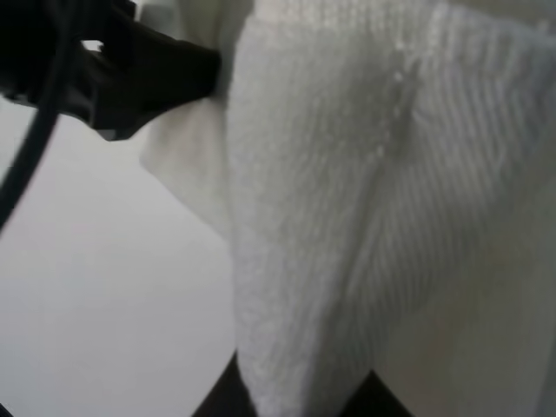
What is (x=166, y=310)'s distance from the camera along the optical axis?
352mm

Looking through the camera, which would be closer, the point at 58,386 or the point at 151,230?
the point at 151,230

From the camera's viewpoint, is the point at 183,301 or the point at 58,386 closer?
the point at 183,301

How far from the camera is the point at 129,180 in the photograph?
36.6cm

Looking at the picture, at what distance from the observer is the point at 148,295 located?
0.367m

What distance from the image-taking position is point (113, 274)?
1.301ft

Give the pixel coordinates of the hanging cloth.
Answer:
(347, 216)

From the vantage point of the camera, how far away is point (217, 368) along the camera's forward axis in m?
0.325

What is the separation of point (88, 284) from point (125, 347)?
2.53 inches

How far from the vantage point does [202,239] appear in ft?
1.054

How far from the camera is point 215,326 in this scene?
31.6 centimetres

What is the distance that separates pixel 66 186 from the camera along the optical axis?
0.422m

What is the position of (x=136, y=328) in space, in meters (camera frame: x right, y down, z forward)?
(-0.101, 0.084, 0.380)

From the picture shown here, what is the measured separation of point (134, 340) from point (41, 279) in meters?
0.139

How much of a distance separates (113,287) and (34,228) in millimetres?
122

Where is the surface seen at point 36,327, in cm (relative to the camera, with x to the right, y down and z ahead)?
(-21.9, 10.6, 48.3)
